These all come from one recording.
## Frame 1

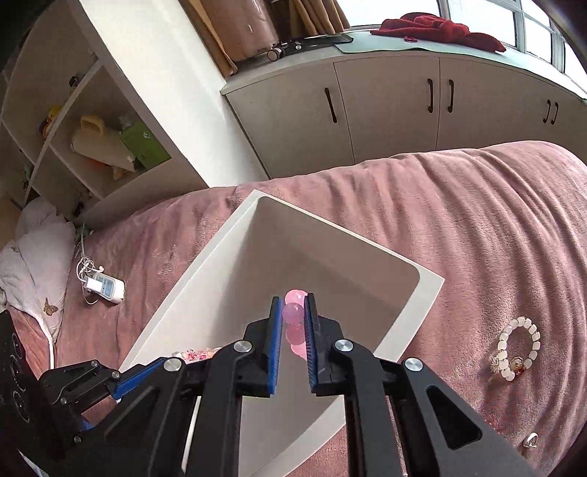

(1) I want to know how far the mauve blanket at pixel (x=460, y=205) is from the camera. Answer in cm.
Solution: 22.6cm
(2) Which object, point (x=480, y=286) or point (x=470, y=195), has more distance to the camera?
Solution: point (x=470, y=195)
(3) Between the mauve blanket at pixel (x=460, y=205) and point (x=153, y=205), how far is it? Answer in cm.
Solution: 61.0cm
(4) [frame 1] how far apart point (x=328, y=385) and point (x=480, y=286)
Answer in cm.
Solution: 21.2cm
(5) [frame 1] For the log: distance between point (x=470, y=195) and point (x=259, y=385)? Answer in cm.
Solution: 31.0cm
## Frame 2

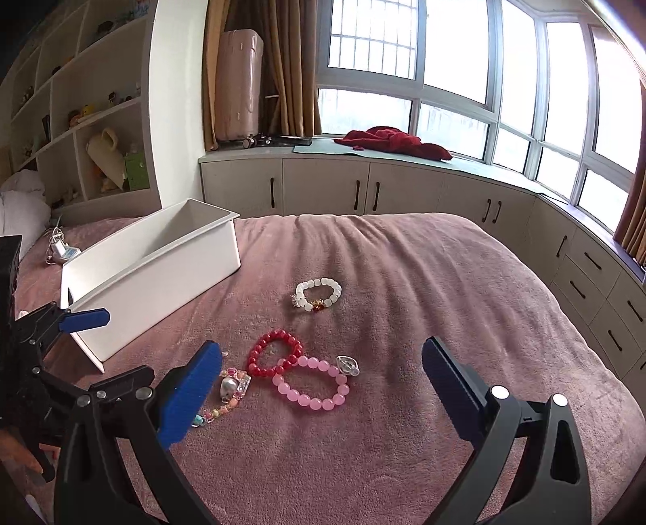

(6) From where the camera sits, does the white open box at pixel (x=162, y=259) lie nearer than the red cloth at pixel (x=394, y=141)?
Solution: yes
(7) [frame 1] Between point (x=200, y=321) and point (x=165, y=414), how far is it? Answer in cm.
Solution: 19.1cm
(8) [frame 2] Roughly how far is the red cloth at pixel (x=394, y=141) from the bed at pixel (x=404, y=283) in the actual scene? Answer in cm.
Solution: 97.8cm
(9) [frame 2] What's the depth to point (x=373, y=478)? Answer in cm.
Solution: 14.6cm
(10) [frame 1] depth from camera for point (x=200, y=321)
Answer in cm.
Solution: 21.7cm
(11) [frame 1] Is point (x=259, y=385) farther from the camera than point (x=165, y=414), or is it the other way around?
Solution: point (x=259, y=385)
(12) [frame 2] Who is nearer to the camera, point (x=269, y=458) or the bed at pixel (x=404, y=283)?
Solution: point (x=269, y=458)
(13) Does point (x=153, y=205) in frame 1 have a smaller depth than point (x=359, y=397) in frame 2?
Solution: no
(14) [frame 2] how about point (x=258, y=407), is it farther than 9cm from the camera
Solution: yes
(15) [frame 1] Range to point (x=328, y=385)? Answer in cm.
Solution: 6.6cm
